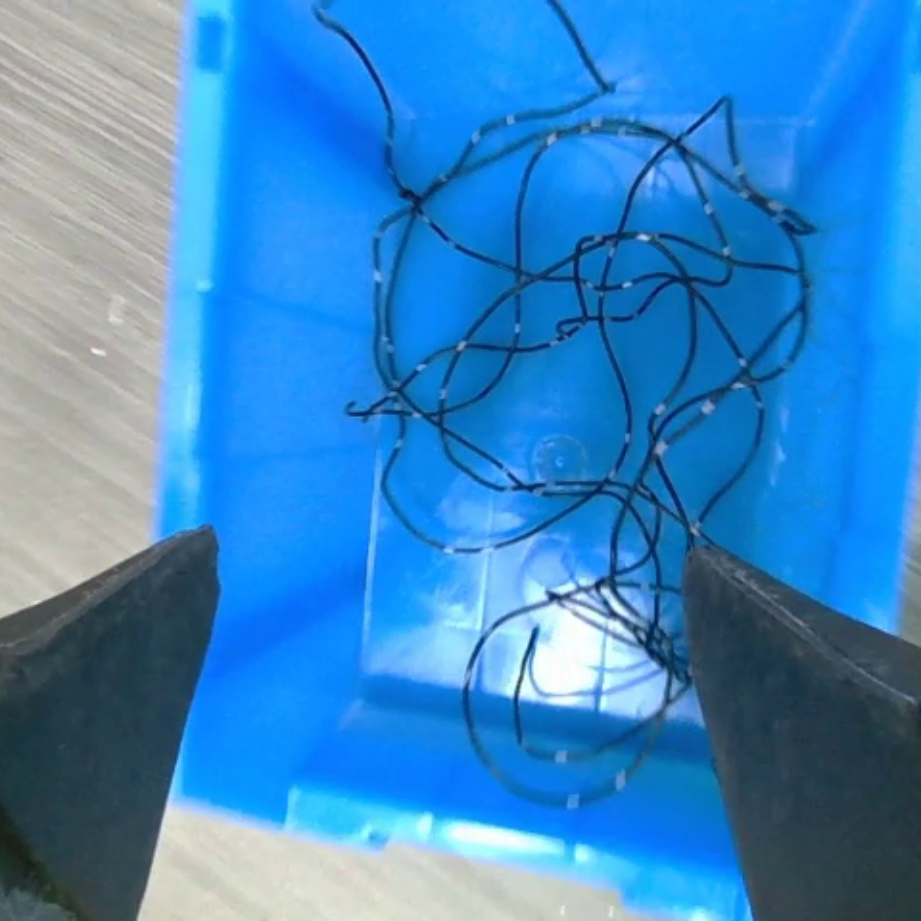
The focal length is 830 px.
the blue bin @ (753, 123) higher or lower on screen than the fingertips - Higher
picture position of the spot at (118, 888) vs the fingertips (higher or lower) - Lower
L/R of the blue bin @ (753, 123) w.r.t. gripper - Right
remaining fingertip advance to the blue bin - 15.0 centimeters
